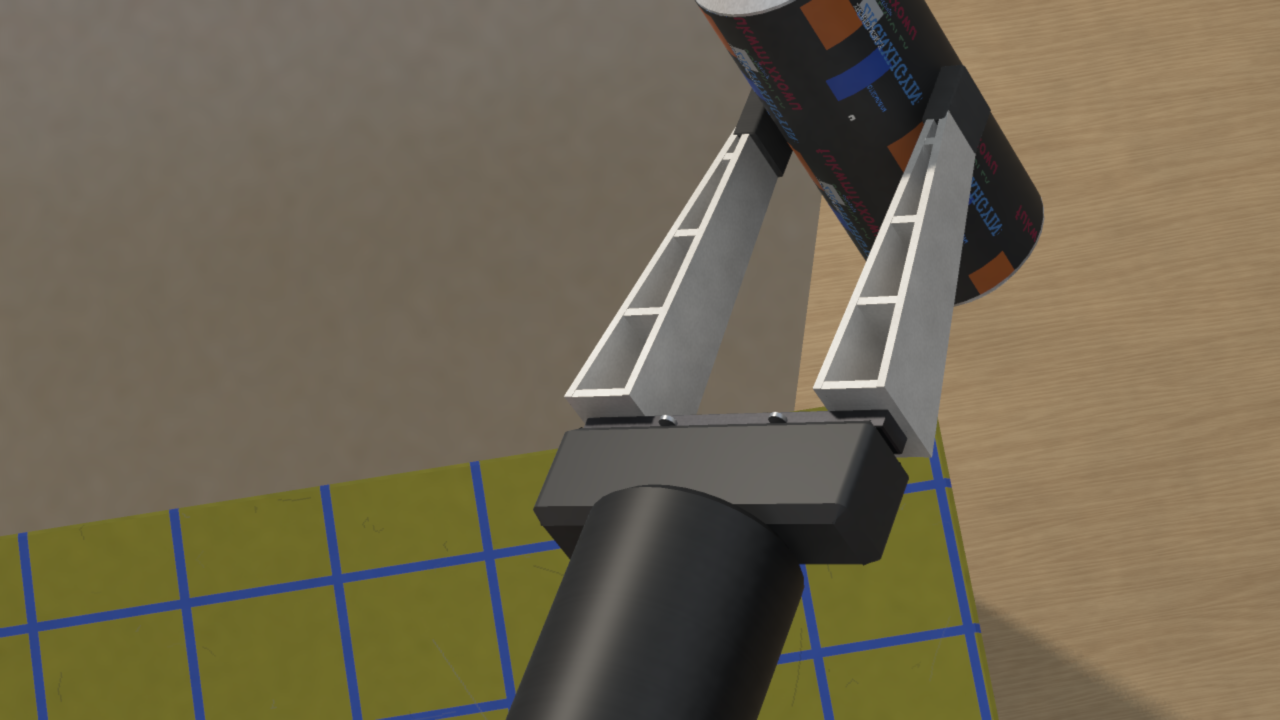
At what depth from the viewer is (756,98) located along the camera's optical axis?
1.005 metres

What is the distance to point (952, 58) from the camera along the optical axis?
98.5 centimetres

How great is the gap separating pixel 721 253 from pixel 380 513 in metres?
0.316

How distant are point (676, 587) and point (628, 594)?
0.039 ft

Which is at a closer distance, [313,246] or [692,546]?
[692,546]

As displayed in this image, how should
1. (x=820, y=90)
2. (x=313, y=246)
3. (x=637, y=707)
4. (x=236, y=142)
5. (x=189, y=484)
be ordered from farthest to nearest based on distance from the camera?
(x=189, y=484) → (x=313, y=246) → (x=236, y=142) → (x=820, y=90) → (x=637, y=707)

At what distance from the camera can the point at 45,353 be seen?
5.456ft

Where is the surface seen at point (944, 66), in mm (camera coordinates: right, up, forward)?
(84, 81, 975)

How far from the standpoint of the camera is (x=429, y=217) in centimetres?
158.1

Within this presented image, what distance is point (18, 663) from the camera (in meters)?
1.248

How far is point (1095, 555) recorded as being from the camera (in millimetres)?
2106

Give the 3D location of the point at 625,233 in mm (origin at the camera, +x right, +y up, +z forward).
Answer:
(-7, 58, 1640)

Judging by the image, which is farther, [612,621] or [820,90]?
[820,90]

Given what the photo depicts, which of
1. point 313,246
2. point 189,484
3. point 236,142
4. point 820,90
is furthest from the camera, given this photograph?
point 189,484

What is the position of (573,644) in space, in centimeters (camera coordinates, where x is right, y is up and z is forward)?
(-1.6, -7.0, 87.3)

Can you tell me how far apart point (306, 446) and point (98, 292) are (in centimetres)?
27.6

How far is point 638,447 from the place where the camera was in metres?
0.932

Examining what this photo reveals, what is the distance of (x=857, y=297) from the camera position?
36.53 inches

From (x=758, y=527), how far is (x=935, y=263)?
9.6 cm

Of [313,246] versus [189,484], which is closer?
[313,246]

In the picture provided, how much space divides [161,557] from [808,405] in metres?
0.918

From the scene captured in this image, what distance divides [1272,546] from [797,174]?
618mm

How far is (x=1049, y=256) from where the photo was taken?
2.167 meters
